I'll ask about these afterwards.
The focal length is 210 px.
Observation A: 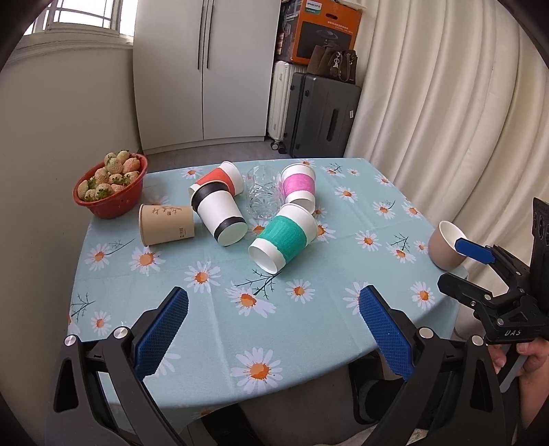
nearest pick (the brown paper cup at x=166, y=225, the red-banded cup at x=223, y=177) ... the brown paper cup
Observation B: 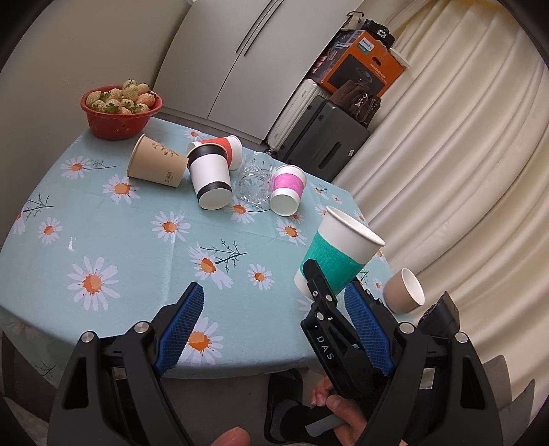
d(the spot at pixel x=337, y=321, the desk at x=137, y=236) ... 24.7 cm
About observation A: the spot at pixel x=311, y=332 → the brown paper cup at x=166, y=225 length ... 25.9 cm
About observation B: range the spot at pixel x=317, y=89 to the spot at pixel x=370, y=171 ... 66.4 cm
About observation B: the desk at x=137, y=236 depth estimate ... 22.8 cm
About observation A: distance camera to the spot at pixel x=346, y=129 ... 121.4 cm
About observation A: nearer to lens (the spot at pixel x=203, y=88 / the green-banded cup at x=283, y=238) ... the green-banded cup at x=283, y=238
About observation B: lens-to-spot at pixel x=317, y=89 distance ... 120.0 cm
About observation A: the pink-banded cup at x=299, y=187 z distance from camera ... 38.4 cm
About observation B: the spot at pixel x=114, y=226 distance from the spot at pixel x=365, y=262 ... 30.1 cm
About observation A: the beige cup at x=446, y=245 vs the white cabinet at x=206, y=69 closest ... the beige cup
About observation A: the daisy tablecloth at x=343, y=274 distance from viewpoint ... 32.7 cm
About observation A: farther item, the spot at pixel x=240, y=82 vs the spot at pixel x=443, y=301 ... the spot at pixel x=240, y=82
